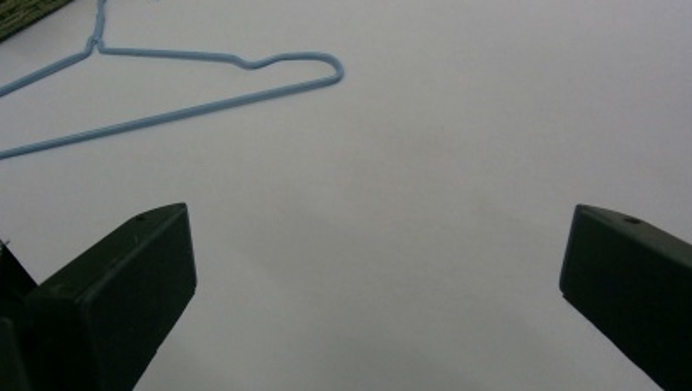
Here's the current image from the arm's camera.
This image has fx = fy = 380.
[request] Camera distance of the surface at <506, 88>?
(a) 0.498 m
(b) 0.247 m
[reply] (b)
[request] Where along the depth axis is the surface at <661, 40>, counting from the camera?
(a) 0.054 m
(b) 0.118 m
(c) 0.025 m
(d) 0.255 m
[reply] (d)
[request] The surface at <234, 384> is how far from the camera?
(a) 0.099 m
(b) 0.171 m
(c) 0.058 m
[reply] (b)
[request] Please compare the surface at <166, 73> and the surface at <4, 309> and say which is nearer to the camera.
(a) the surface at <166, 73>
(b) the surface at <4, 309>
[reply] (b)
